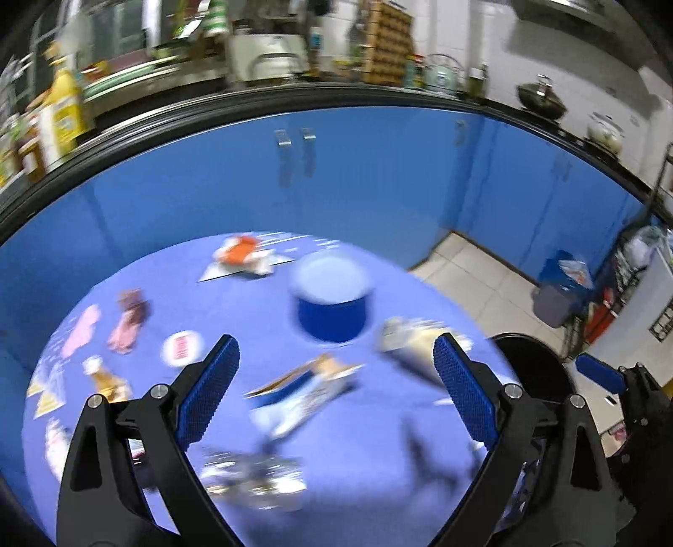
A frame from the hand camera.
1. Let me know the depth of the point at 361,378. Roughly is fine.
207 millimeters
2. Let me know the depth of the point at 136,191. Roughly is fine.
291 millimeters
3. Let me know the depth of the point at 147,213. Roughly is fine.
322 millimeters
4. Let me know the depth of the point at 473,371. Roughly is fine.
78 millimeters
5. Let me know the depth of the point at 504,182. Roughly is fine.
1049 millimeters
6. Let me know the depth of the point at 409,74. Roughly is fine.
1108 millimeters
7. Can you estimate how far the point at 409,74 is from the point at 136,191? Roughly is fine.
1466 millimeters
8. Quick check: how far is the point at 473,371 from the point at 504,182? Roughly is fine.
1343 millimeters
